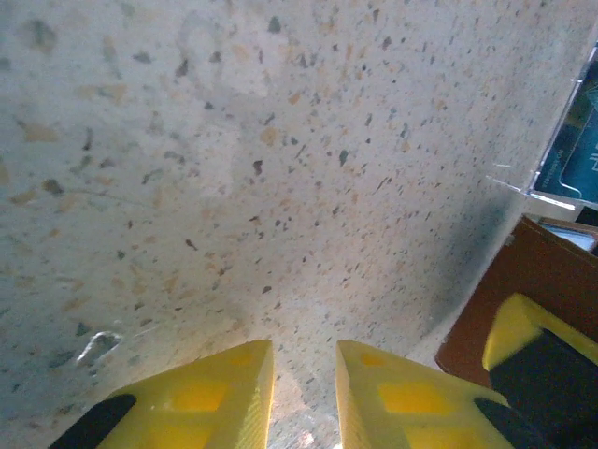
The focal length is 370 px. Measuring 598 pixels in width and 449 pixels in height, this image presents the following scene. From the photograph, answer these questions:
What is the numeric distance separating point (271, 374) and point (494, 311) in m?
0.16

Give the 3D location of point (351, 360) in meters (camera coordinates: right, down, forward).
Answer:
(0.011, 0.029, 0.077)

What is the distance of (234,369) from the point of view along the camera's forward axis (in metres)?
0.07

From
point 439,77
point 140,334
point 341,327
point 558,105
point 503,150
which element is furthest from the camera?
point 558,105

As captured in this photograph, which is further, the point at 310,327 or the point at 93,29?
the point at 310,327

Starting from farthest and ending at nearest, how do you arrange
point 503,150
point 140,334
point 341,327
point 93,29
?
point 503,150
point 341,327
point 140,334
point 93,29

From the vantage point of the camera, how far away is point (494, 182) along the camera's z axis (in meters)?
0.20

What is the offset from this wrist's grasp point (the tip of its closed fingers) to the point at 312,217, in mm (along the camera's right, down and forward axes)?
(2, -36, 4)

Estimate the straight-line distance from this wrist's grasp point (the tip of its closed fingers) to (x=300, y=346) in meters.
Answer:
0.03

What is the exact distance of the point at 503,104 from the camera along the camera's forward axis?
0.512ft

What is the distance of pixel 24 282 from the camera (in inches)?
2.12

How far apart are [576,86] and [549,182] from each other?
63mm

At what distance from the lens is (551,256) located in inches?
6.86

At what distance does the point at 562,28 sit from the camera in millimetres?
165

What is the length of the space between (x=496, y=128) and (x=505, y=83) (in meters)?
0.02

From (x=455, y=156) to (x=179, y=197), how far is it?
0.12 m

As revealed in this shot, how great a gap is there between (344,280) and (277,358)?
34mm

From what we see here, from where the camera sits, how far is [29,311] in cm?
5.6

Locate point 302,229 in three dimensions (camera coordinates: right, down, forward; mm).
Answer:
(1, 2, 96)

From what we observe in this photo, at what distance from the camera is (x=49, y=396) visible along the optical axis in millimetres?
65

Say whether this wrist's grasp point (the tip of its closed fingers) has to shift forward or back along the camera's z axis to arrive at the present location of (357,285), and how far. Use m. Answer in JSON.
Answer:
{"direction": "forward", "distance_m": 0.042}

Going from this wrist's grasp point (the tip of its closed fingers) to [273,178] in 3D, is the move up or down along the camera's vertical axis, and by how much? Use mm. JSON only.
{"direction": "up", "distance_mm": 44}

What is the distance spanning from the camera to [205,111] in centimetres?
6.2

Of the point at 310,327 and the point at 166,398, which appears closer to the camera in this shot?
the point at 166,398

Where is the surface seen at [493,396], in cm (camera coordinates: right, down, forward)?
(3.4, 3.0, 6.3)
